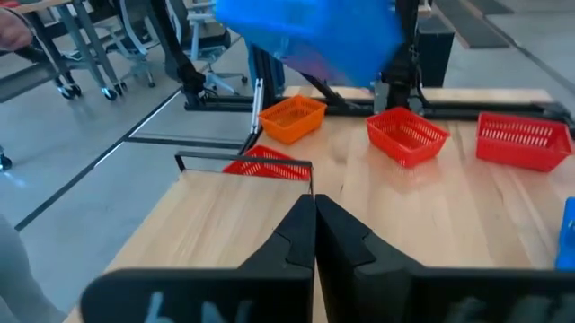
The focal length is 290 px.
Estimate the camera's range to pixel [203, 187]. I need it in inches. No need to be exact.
Maybe 16 inches.
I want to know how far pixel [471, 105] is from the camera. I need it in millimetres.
It's about 756 millimetres away.
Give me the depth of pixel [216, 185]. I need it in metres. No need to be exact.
About 0.41 metres from the camera.
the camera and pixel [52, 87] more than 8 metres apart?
No
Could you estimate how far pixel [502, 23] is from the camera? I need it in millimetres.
3518 millimetres.
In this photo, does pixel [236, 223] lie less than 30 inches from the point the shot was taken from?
Yes
